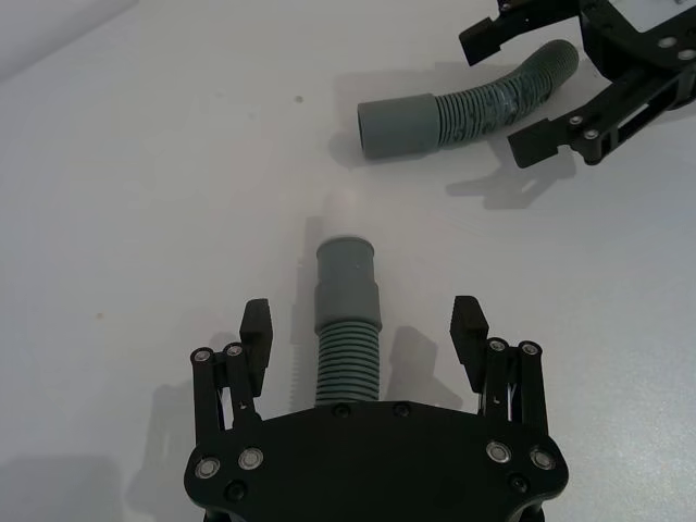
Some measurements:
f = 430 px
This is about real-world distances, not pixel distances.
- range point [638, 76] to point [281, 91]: 19 centimeters.
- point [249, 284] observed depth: 22 centimeters.
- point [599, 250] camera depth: 22 centimeters.
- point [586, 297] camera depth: 20 centimeters.
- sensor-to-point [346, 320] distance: 17 centimeters.
